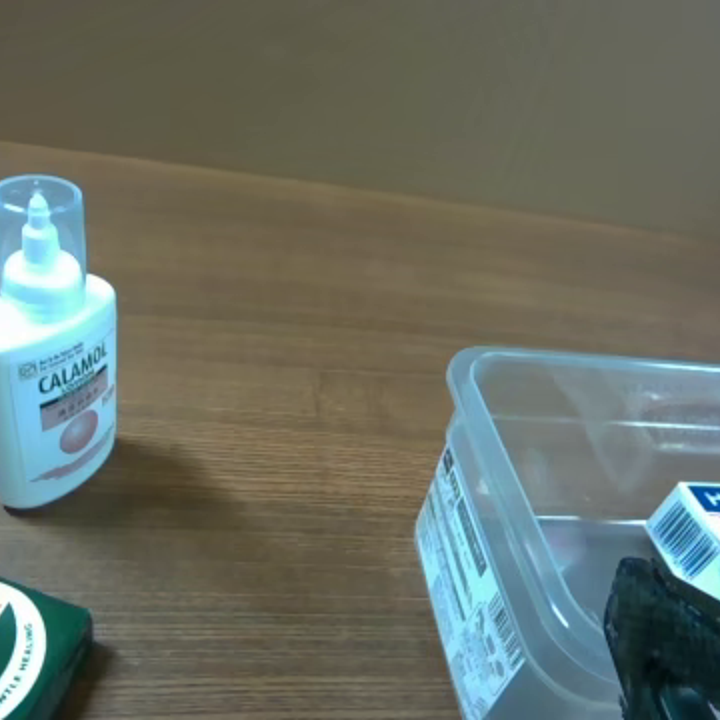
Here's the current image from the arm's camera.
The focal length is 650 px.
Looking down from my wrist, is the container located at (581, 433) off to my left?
No
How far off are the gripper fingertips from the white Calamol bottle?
Roughly 6.6in
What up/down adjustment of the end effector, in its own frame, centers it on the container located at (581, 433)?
Down by 3.3in
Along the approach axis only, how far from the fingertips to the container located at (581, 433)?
Roughly 6.9in
